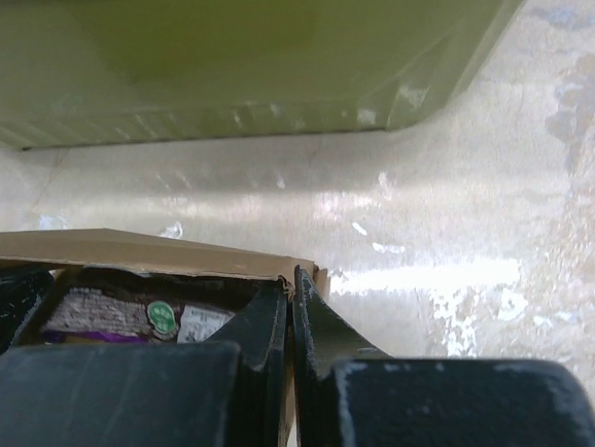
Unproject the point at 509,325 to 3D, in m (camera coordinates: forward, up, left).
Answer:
(0.207, -0.053, -0.109)

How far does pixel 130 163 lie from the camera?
257 millimetres

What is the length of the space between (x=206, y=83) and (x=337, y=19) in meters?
0.067

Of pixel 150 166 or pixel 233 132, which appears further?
pixel 150 166

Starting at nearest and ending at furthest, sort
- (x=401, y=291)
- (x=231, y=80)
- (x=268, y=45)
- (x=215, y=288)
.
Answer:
(x=268, y=45) < (x=231, y=80) < (x=215, y=288) < (x=401, y=291)

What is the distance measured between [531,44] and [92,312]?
289mm

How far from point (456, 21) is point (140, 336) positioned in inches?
7.35

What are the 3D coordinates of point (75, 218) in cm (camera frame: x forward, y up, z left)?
(25.2, 0.3, 14.0)

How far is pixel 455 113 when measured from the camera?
239mm

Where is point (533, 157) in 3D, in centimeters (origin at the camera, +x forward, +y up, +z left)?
(22.7, 3.7, -13.2)

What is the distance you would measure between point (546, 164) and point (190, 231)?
8.11 inches

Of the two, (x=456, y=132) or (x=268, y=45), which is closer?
(x=268, y=45)

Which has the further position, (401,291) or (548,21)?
(548,21)

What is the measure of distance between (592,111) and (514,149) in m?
0.049

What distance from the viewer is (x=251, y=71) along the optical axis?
0.539 ft

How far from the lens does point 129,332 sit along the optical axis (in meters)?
0.194

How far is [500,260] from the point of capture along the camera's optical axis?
21.6 centimetres

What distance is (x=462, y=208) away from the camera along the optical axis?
0.225 meters

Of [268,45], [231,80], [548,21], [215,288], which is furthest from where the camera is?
[548,21]

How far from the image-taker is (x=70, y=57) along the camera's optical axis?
0.491 feet

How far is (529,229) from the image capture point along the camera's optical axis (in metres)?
0.218

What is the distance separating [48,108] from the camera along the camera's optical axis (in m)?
0.191

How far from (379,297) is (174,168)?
0.146 meters
